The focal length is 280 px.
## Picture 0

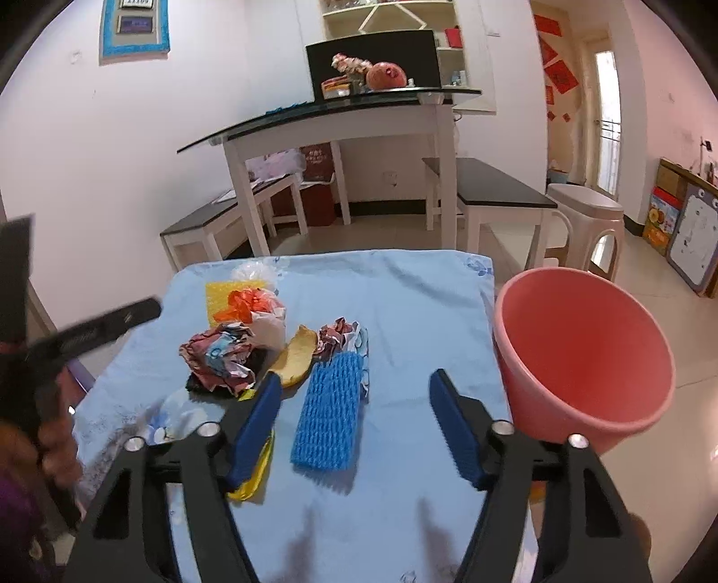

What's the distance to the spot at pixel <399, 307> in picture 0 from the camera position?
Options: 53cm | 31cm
31cm
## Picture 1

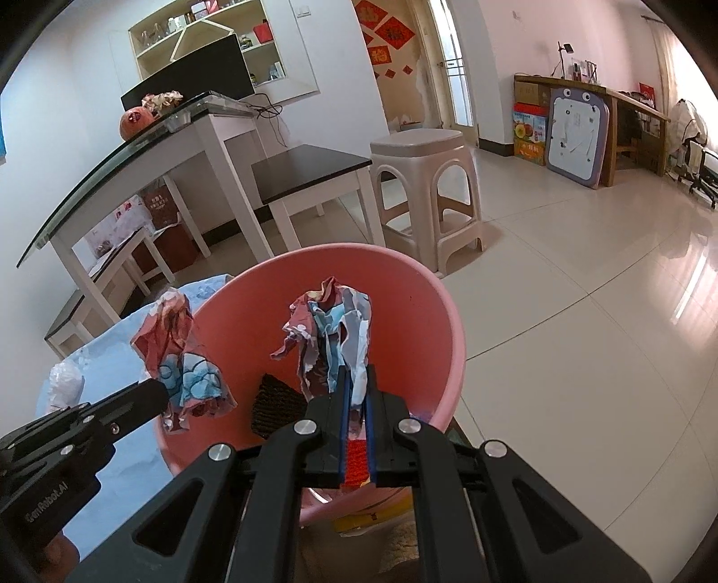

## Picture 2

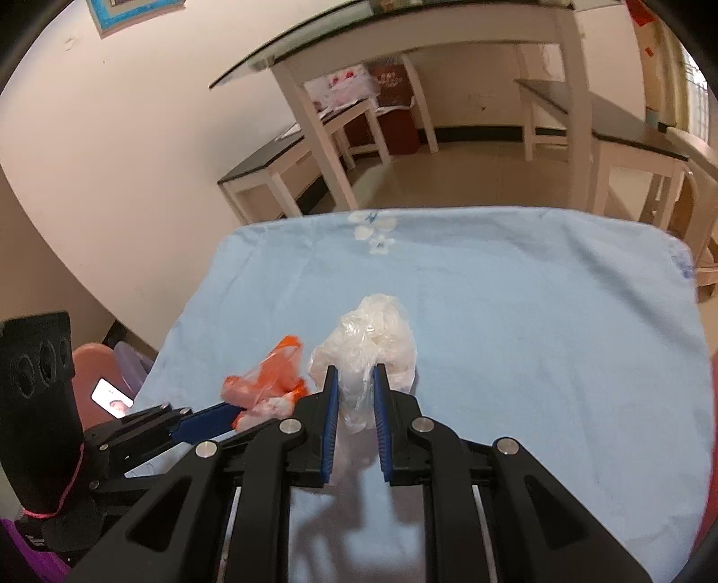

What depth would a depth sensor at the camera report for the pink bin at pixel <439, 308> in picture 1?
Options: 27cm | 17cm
17cm
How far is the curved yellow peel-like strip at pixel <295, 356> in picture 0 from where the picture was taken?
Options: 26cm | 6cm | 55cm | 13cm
26cm
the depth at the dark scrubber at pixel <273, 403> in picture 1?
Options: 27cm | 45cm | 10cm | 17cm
27cm
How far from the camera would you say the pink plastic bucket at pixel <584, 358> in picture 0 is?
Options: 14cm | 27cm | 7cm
27cm
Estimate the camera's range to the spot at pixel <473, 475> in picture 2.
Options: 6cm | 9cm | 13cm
6cm
